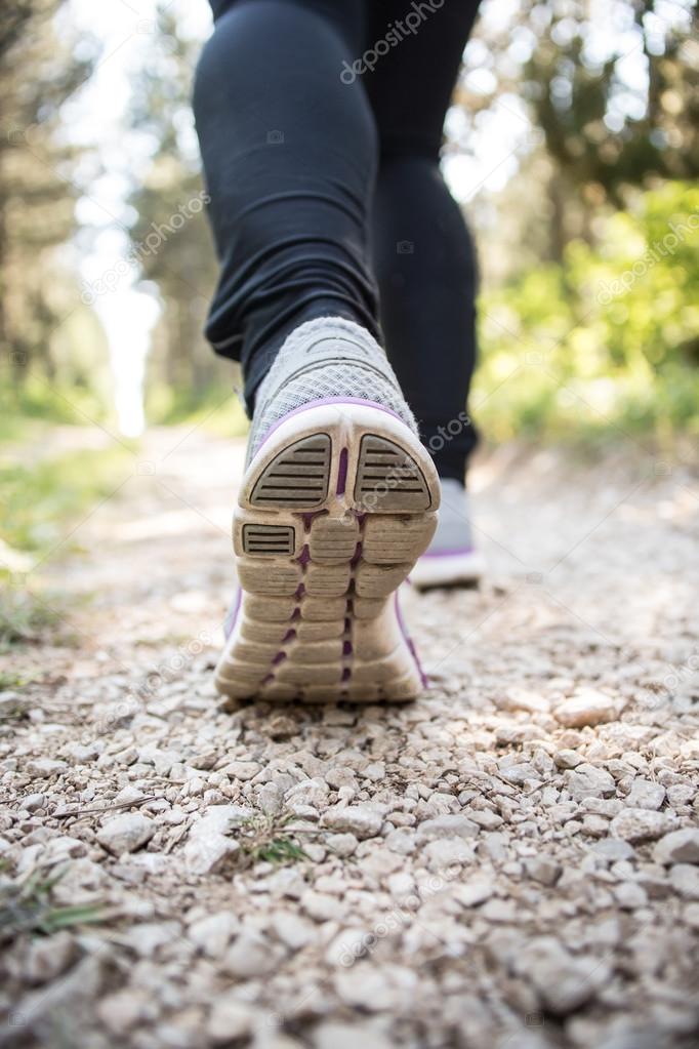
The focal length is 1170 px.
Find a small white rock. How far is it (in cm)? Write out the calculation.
Location: (586, 710)
Opposite edges: (553, 714), (618, 704)
Size in the image = sqrt((618 - 553)^2 + (714 - 704)^2) = 66 px
True size: about 3.4 cm
Depth = focal length * true size / size in the image = 1170 * 3.4 / 66 = 60.3 cm
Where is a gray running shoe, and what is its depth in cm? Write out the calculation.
Location: (329, 528)
Opposite edges: (314, 700), (344, 320)
Size in the image = sqrt((344 - 314)^2 + (700 - 320)^2) = 381 px
True size: about 16.9 cm
Depth = focal length * true size / size in the image = 1170 * 16.9 / 381 = 51.9 cm
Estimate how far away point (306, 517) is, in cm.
51.0
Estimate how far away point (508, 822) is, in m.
0.501
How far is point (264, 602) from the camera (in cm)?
53.5
